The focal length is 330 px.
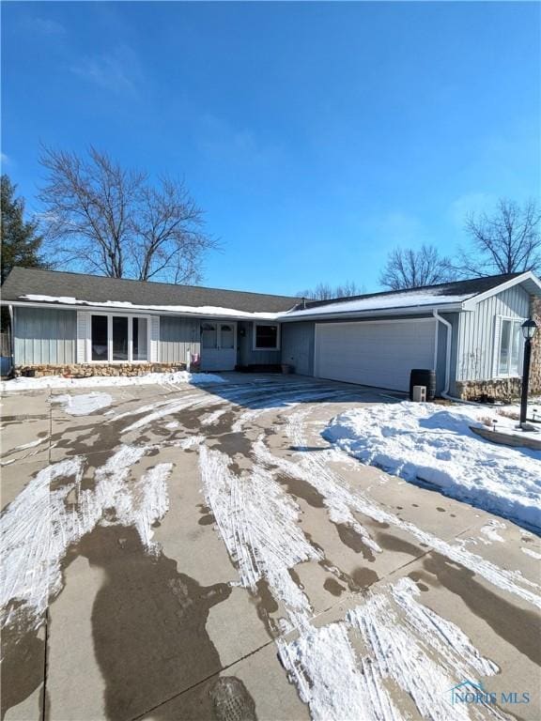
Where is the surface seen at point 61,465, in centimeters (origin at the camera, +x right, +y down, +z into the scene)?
(-250, 125, 397)

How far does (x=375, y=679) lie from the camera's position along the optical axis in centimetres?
152

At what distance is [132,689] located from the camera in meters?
1.47

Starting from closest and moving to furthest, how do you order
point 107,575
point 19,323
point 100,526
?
1. point 107,575
2. point 100,526
3. point 19,323

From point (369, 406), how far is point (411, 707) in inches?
245

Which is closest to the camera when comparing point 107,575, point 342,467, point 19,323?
point 107,575

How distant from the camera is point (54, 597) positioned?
197cm

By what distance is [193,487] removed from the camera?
11.4 ft

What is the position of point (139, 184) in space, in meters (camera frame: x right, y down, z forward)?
(-8.72, -11.72, 22.03)

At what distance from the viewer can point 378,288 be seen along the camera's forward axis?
3469cm

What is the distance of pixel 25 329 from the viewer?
10.4 meters

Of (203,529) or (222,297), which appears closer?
(203,529)

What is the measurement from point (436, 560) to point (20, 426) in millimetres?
6256

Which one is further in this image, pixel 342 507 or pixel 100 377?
pixel 100 377

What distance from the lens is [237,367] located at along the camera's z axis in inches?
571

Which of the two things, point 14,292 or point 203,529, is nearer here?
point 203,529

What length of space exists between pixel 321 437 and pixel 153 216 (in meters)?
22.8

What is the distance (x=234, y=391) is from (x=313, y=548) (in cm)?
722

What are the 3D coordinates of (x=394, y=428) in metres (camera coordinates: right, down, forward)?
(1.99, 1.10, 5.34)

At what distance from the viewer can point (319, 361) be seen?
42.6ft

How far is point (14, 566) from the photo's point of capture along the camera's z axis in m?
2.23

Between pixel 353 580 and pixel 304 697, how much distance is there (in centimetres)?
85

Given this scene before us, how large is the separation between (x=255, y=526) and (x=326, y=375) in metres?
10.1
